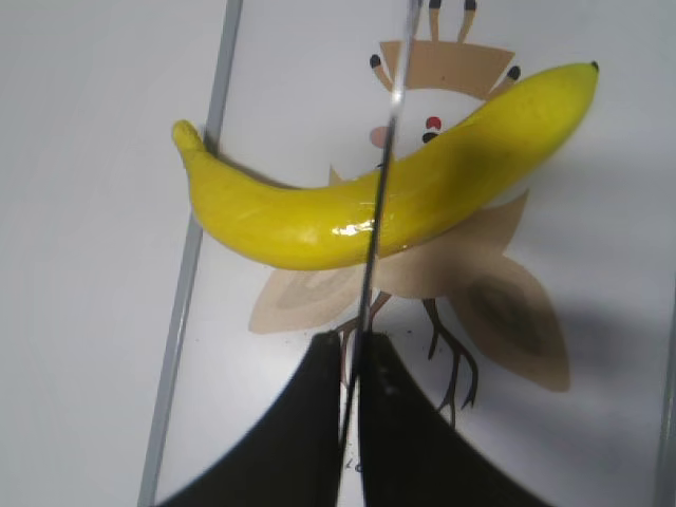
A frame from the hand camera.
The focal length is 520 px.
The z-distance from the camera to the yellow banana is 20 centimetres.
